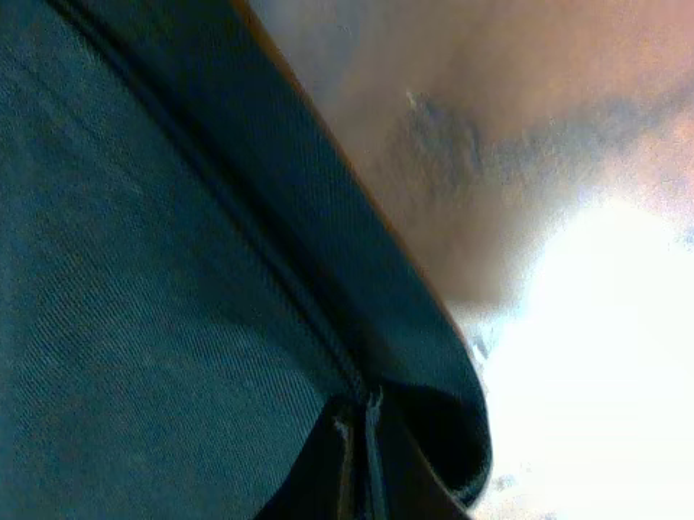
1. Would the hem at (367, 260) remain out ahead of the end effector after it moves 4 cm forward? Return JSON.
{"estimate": false}
